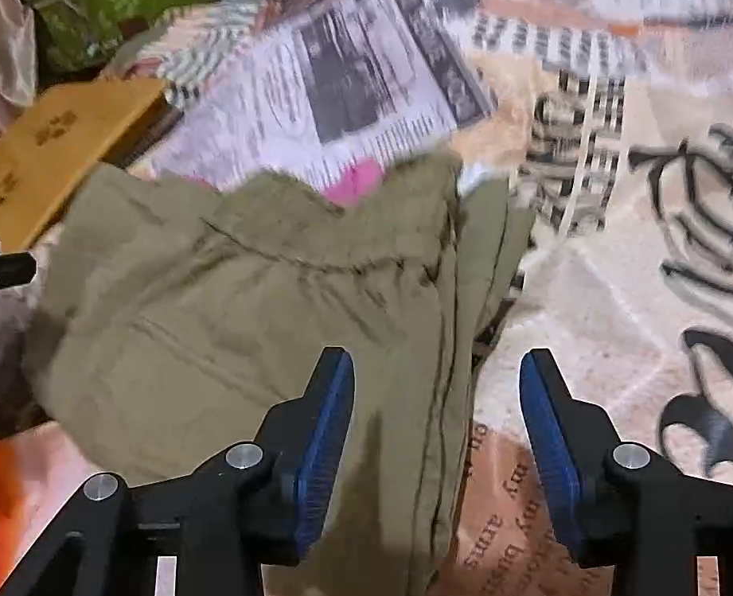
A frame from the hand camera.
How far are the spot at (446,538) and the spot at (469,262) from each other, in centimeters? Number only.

10.4

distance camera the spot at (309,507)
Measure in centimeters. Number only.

8.1

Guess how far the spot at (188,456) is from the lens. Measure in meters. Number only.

0.177

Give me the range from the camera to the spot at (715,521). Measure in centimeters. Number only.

6.1

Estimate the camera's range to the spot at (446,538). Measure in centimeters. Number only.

15.4

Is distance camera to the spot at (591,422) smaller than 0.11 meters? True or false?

True.

